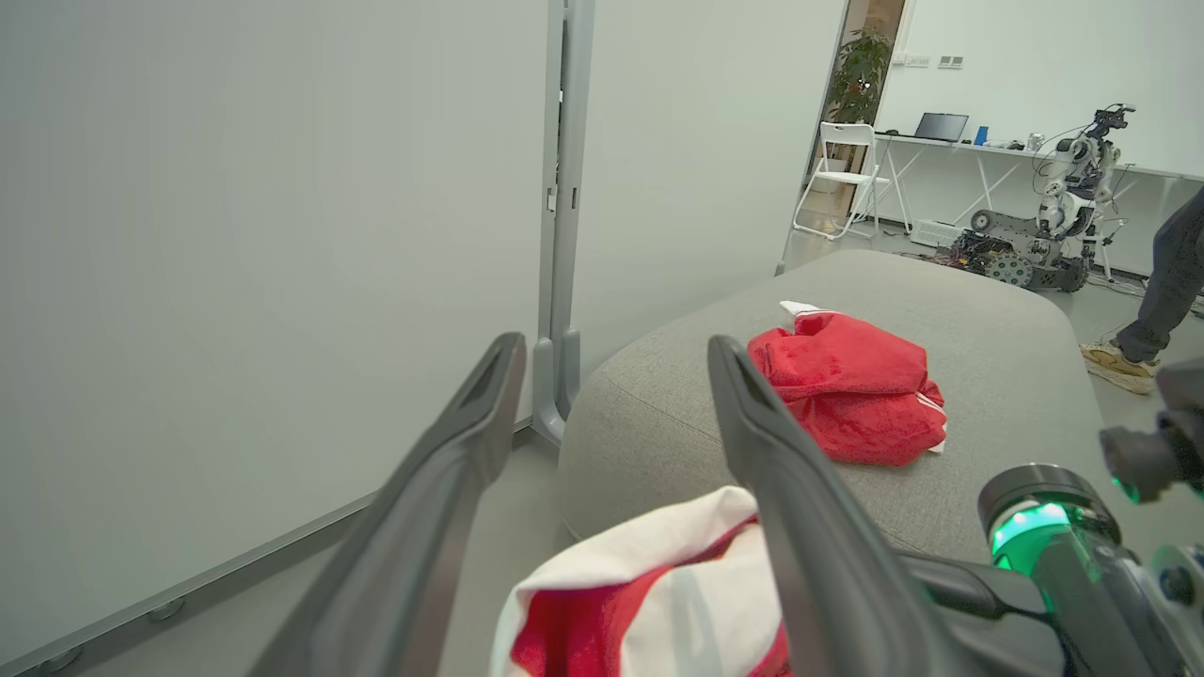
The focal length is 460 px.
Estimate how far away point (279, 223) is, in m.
0.467
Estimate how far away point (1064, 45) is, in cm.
263.9
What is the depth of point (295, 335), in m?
0.516
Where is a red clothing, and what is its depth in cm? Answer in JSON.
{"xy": [847, 372], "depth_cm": 38.8}
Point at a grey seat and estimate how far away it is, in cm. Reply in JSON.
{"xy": [641, 454], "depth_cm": 48.9}
